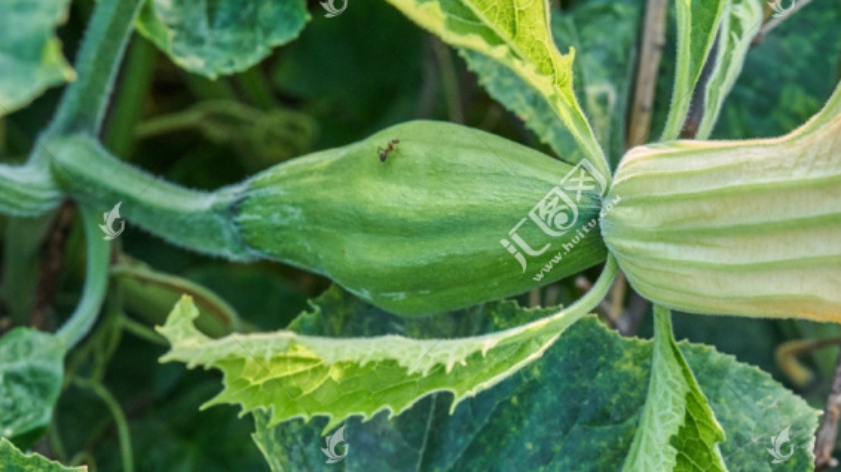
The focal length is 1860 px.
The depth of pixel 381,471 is 0.384 metres.
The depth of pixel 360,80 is 0.572 metres.
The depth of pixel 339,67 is 0.573 metres.
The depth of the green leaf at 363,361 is 0.333 metres.
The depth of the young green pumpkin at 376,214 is 0.360 metres.
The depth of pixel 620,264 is 0.352 metres.
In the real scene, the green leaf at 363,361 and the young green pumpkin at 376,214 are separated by 0.038 metres, point to point.
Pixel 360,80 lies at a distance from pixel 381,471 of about 0.212 metres.
